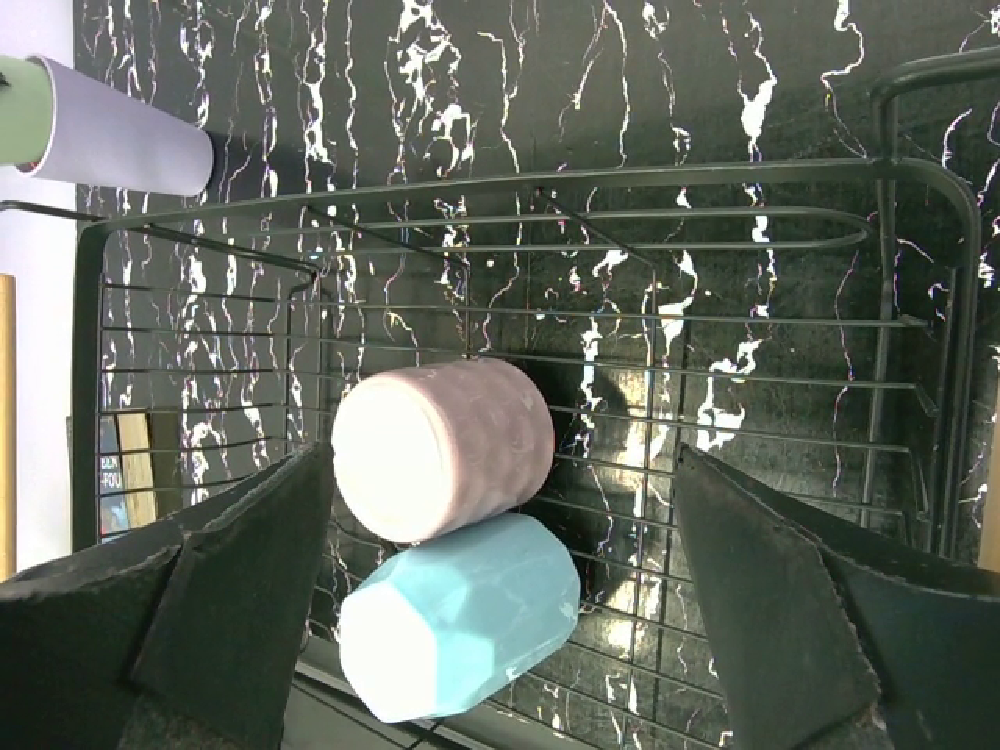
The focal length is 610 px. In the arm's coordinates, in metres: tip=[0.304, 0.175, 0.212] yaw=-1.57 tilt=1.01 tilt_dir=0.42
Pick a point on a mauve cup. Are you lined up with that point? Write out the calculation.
Mauve cup: pixel (442, 446)
Spot straight below the gripper: (714, 422)
Offset right in the picture ≈ -0.089 m
Offset up in the picture ≈ -0.007 m
Picture right, in the arm's axes = (cos(yaw), sin(yaw)) = (cos(-1.57), sin(-1.57)) = (0.001, -1.000)
Picture up, in the arm's axes = (-sin(yaw), cos(yaw)) = (1.000, 0.001)
Move = offset right * picture right + offset up * picture up = -0.089 * (0.001, -1.000) + (-0.007) * (1.000, 0.001) = (-0.007, 0.089) m
Target = tip + move = (0.304, 0.175) + (-0.007, 0.089) = (0.297, 0.264) m
Distance to move = sqrt((-0.007)^2 + 0.089^2) = 0.089 m
Lined up (within 0.02 m)? 0.089 >= 0.02, so no
